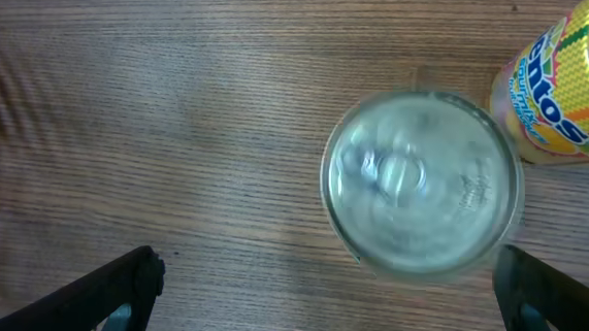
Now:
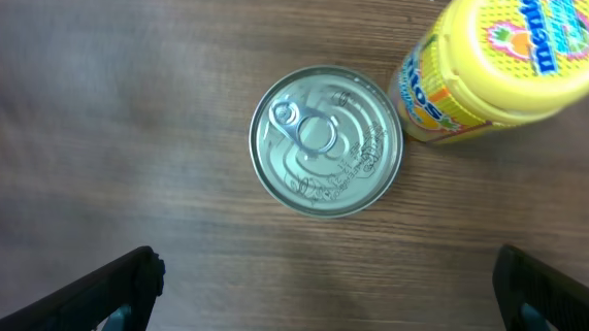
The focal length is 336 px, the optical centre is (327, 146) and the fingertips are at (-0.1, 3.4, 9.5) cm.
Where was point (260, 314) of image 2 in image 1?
out of view
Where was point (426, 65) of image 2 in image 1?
[568, 70]
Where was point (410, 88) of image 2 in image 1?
[531, 99]
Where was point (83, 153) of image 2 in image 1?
[145, 173]
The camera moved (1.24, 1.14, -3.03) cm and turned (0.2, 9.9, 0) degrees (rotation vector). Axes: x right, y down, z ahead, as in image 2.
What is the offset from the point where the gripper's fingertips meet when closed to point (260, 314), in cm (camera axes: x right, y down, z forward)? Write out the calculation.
Same point in image 1: out of view, so can't triangulate
Estimated depth ≈ 18.4 cm
Right of the camera = (x - centre x) × depth / focal length = (260 - 327) × 18.4 / 336 = -3.7 cm
Down from the camera = (y - centre y) × depth / focal length = (314 - 146) × 18.4 / 336 = 9.2 cm
From the fingertips = (right, down, depth) - fingertips = (-3.7, 9.2, 18.4) - (-0.1, 3.4, 9.5) = (-3.6, 5.8, 8.9) cm
Would the fingertips close on that exact spot? no
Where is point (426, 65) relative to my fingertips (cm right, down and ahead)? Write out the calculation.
Same point in image 1: (568, 70)
Lens distortion: small
With the camera's turn undone = (568, 70) rotated by (-0.2, -9.9, 0) degrees = (489, 79)
Parallax in x = 489 - 426 = 63 px
Pixels from centre = 489 - 327 = 162 px
Depth = (focal length × move right - pixels from centre × move ahead) / parallax = (336 × 1.24 - 162 × (-3.03)) / 63 = (416.64 - (-490.86)) / 63 = 907.5 / 63 = 14.4 cm
Right of the camera = (x - centre x) × depth / focal length = (426 - 327) × 14.4 / 336 = 4.2 cm
Down from the camera = (y - centre y) × depth / focal length = (65 - 146) × 14.4 / 336 = -3.5 cm
From the fingertips = (right, down, depth) - fingertips = (4.2, -3.5, 14.4) - (-0.1, 3.4, 9.5) = (4.3, -6.9, 4.9) cm
Would the fingertips close on that exact spot? no
